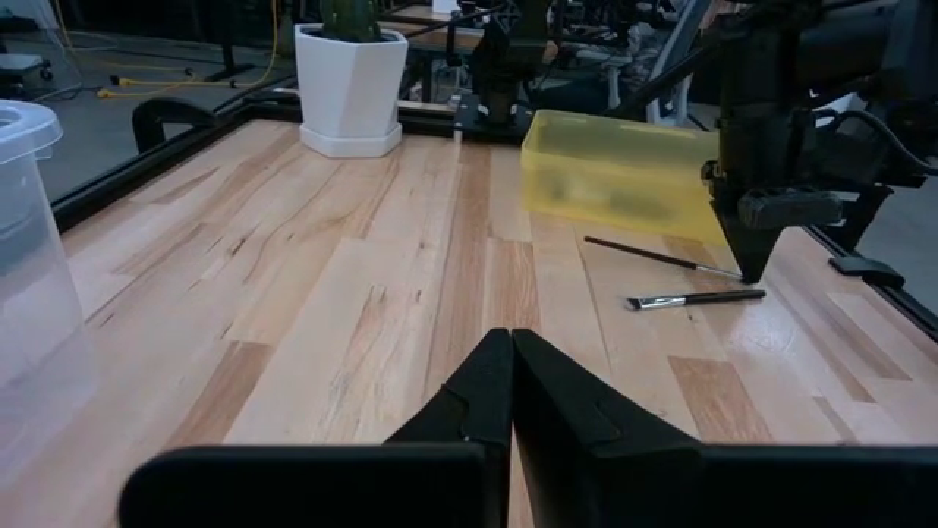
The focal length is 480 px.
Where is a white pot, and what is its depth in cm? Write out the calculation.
Location: (349, 72)
Opposite edges: (351, 43), (351, 156)
Size in pixels = 156 - 43 = 113 px
Actual size ≈ 13.2 cm
Distance from the camera = focal length × actual size / size in pixels = 480 × 13.2 / 113 = 56.1 cm
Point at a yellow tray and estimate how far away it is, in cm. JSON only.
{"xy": [610, 169], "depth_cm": 49.1}
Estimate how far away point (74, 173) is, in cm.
243.6
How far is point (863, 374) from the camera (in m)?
0.337
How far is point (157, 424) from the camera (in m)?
0.252
